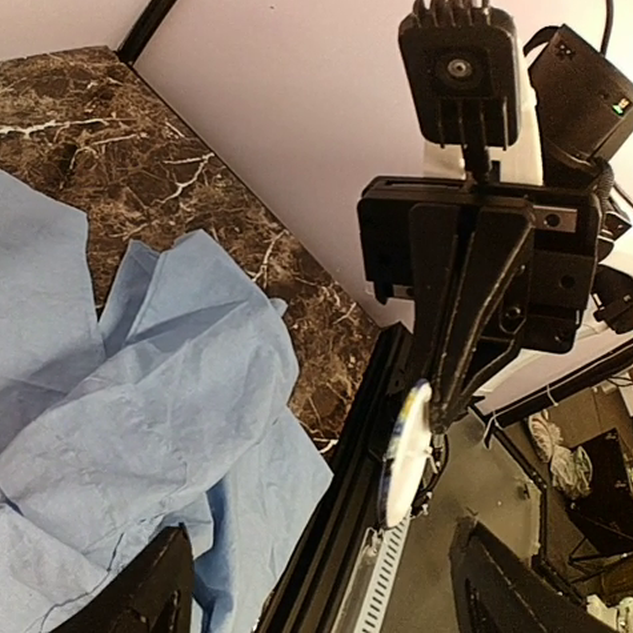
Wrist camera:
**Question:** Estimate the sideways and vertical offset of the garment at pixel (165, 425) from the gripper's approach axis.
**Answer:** left by 106 millimetres, down by 123 millimetres

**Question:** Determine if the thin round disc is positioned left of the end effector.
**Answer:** nope

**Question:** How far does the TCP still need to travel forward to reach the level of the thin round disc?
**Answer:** approx. 27 millimetres

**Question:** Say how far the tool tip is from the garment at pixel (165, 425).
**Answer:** approx. 257 millimetres

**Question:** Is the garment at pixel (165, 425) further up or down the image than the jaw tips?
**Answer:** up

